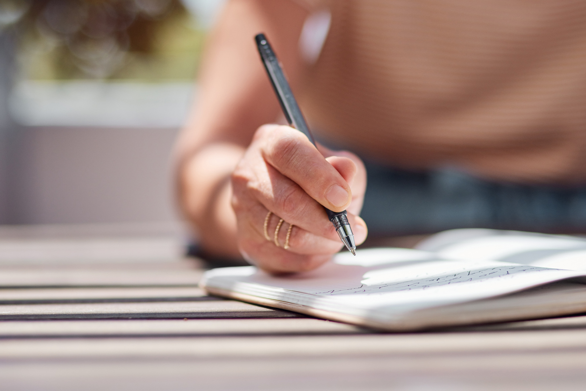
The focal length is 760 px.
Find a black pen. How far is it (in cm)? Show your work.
Pixel: (298, 125)
Endpoints: (258, 34), (354, 253)
Size in the image = √((354 - 258)² + (253 - 34)²) = 239 px
Real size ≈ 13.8 cm
Depth = focal length · real size / size in the image = 760 · 13.8 / 239 = 43.9 cm
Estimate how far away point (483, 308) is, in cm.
33.2
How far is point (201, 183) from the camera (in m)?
0.57
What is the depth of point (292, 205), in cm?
39.7
